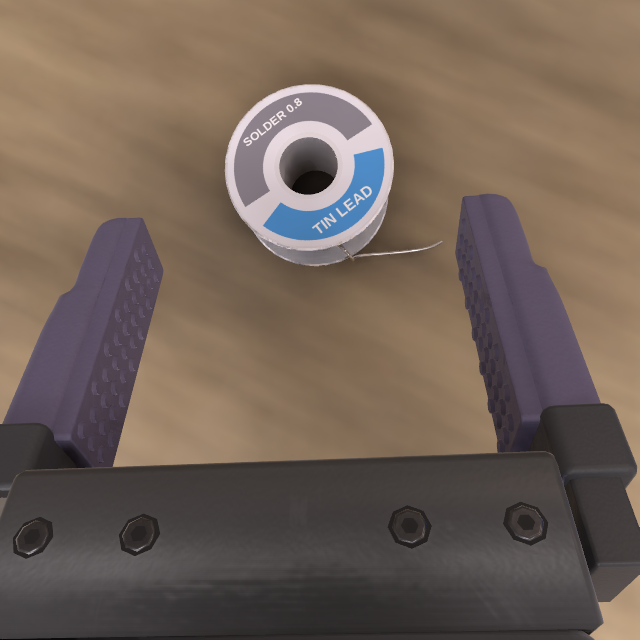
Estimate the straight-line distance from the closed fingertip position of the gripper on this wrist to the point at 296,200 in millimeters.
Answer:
47

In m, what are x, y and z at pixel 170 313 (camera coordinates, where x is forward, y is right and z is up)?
(0.205, -0.054, 0.002)

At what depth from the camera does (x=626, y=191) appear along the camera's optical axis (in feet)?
0.647

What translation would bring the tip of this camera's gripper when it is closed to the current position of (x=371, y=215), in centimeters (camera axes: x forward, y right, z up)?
(4.2, 1.9, 1.2)

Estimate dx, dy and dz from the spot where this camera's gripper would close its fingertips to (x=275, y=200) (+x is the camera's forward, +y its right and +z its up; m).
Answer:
(0.044, -0.010, 0.017)

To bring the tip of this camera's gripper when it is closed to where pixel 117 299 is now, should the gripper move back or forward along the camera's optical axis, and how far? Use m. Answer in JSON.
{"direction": "back", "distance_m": 0.020}

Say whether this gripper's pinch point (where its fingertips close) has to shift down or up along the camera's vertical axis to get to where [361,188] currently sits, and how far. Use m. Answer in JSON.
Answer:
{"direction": "up", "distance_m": 0.020}

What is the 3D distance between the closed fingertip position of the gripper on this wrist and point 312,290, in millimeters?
74

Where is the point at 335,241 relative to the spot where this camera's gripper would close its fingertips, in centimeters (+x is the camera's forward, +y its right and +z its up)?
(4.2, 0.8, 0.4)

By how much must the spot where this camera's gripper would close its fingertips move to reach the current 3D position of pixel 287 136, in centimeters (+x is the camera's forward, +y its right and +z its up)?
(4.5, -0.6, 3.7)

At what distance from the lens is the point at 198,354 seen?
20.3cm

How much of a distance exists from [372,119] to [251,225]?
1.93 inches

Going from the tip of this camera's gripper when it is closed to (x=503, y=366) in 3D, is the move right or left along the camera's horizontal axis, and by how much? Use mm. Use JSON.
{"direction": "right", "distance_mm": 34}

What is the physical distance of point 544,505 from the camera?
6.5 centimetres

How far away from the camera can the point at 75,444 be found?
91 mm

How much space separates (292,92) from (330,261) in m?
0.057

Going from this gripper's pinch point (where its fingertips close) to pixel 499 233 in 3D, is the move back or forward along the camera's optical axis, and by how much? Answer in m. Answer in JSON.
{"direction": "back", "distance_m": 0.019}

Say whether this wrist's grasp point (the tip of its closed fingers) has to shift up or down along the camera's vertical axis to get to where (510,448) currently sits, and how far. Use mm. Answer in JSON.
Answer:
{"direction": "down", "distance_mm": 40}

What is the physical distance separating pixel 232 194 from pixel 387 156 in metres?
0.049

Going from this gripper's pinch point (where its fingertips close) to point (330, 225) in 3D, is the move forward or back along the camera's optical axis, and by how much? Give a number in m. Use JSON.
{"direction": "forward", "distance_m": 0.043}
